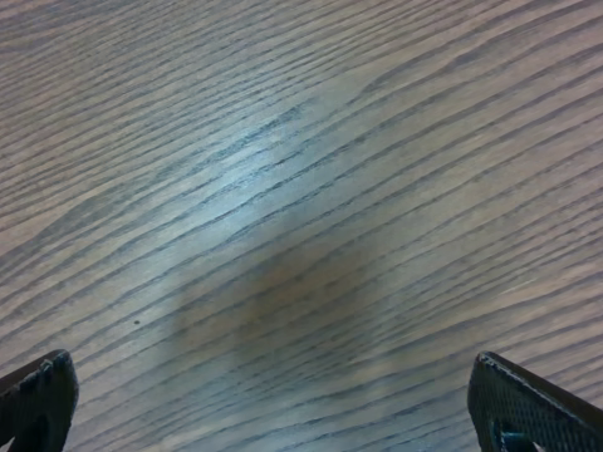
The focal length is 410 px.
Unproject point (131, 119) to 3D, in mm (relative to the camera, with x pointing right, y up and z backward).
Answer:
(-81, 50, -187)

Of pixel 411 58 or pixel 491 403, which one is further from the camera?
pixel 411 58

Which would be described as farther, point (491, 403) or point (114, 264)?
point (114, 264)

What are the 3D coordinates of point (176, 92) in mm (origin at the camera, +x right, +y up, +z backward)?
(-59, 63, -188)

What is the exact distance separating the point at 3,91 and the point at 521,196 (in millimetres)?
250

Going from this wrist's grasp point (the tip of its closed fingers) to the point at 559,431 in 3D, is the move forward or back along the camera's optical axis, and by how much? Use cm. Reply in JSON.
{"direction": "back", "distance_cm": 2.5}

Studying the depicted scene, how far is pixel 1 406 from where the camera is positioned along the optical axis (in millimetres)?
66

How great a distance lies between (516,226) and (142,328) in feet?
0.590

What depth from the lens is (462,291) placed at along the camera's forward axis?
0.193 m

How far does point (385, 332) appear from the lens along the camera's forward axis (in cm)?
19.1

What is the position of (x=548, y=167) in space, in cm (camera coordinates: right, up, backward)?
(11.3, 2.7, -19.5)

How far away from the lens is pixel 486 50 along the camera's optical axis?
0.636 feet

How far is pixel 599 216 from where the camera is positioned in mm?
195

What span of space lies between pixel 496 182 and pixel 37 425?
0.634ft

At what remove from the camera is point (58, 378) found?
8.4cm

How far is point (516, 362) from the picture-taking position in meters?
0.194

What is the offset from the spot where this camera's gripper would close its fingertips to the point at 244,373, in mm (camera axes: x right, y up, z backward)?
(-19, -34, -94)

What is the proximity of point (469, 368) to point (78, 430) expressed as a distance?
186mm

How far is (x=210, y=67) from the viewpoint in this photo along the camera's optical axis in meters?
0.188

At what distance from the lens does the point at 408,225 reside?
19.2 centimetres

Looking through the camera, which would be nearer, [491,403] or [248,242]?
[491,403]

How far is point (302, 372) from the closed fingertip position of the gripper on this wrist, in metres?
0.101

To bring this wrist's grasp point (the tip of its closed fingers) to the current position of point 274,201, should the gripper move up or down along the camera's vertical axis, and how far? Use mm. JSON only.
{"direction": "up", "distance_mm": 46}

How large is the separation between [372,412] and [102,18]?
0.225 m

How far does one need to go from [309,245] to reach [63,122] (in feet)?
0.430
